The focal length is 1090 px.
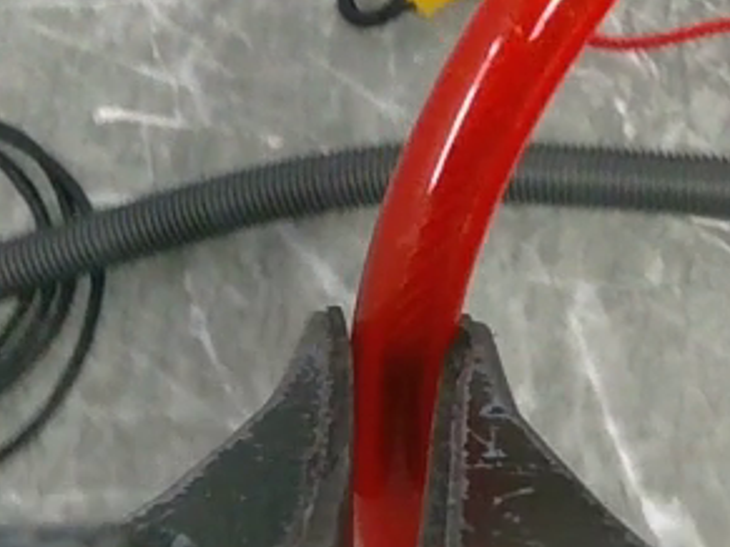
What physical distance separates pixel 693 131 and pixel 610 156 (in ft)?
0.133

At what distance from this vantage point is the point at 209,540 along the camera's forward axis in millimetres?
77

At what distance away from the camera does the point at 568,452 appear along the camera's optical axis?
40.4cm

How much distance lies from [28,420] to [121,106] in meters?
0.143

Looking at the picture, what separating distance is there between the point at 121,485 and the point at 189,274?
0.294 feet

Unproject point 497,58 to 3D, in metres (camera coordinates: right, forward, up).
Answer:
(0.015, 0.118, 0.024)

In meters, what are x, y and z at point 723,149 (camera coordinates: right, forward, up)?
(0.142, 0.414, 0.049)

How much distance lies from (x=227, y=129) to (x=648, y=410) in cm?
21.7

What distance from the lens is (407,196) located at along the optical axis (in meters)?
0.125

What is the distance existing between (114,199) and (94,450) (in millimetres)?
109

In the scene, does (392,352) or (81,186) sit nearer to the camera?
(392,352)

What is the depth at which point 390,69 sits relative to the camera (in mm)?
465

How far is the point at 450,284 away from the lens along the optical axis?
126 mm

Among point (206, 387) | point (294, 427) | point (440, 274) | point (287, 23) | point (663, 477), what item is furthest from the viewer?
point (287, 23)

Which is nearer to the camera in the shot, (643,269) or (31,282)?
(643,269)

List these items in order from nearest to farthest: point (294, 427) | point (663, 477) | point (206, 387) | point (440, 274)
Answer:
1. point (294, 427)
2. point (440, 274)
3. point (663, 477)
4. point (206, 387)

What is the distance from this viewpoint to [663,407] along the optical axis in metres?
0.397

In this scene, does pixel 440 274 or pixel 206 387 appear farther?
pixel 206 387

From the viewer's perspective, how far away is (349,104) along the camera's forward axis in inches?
18.36

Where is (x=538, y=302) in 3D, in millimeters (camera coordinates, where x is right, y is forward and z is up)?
(68, 421, -11)

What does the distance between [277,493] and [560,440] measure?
1.087ft

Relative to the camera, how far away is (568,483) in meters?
0.089

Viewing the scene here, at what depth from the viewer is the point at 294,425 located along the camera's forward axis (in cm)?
10.3
